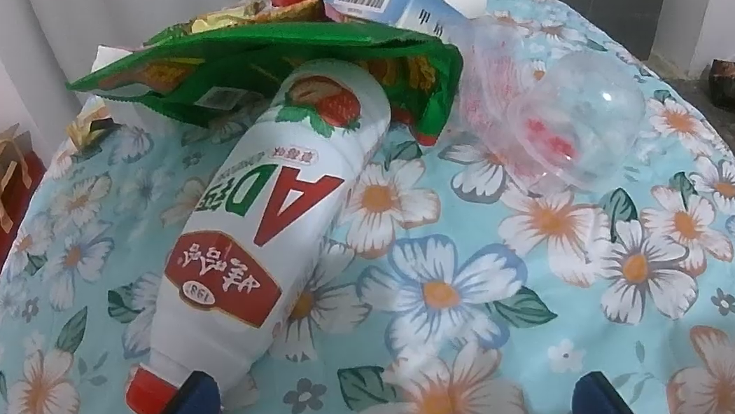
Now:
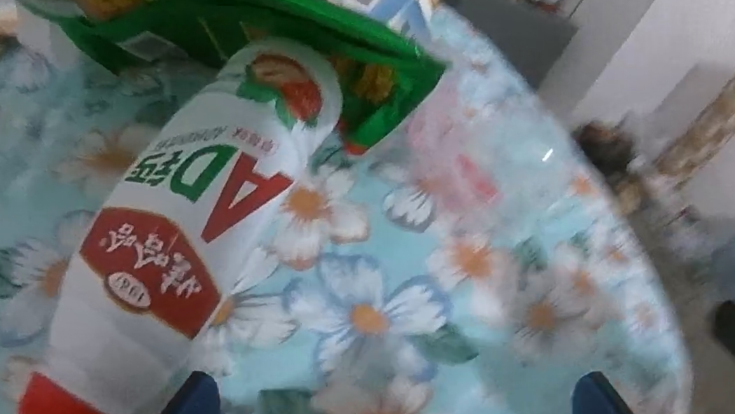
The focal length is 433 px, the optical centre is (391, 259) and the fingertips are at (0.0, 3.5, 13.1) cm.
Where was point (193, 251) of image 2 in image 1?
[247, 254]
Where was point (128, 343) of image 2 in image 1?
[204, 337]
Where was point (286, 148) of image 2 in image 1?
[328, 154]
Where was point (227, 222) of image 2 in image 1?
[278, 226]
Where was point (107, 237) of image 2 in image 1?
[182, 257]
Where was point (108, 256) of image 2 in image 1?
[182, 271]
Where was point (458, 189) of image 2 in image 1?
[530, 154]
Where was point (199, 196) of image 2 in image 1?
[247, 210]
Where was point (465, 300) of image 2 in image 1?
[543, 262]
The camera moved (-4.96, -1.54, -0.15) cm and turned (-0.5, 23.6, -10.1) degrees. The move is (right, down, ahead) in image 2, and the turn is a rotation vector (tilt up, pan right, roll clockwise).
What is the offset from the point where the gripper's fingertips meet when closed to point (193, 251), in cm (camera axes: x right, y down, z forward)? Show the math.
In image 1: (247, 254)
Lens distortion: large, but it mostly cancels out here
Corrected for the turn = (247, 254) rotated by (0.5, -23.6, 10.1) degrees = (7, 197)
Parallax in x = 7 − 193 = -186 px
Pixels from centre = 7 − 391 = -384 px
Depth = (focal length × move right − pixels from centre × move ahead) / parallax = (433 × (-4.96) − (-384) × (-0.15)) / (-186) = (-2147.68 − 57.6) / (-186) = -2205.28 / (-186) = 11.9 cm
Right of the camera ≈ -5.9 cm
Down from the camera ≈ -0.2 cm
From the fingertips = (right, down, depth) − fingertips = (-5.9, -0.2, 11.9) − (0.0, 3.5, 13.1) = (-5.9, -3.7, -1.2) cm
Between the fingers? no
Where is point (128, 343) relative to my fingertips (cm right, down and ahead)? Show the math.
In image 1: (204, 337)
Lens distortion: large, but it mostly cancels out here
Corrected for the turn = (204, 337) rotated by (0.5, -23.6, 10.1) degrees = (-88, 294)
Parallax in x = -88 − 128 = -216 px
Pixels from centre = -88 − 391 = -479 px
Depth = (focal length × move right − pixels from centre × move ahead) / parallax = (433 × (-4.96) − (-479) × (-0.15)) / (-216) = (-2147.68 − 71.85) / (-216) = -2219.53 / (-216) = 10.3 cm
Right of the camera ≈ -7.3 cm
Down from the camera ≈ 2.3 cm
From the fingertips = (right, down, depth) − fingertips = (-7.3, 2.3, 10.3) − (0.0, 3.5, 13.1) = (-7.3, -1.2, -2.8) cm
Between the fingers? no
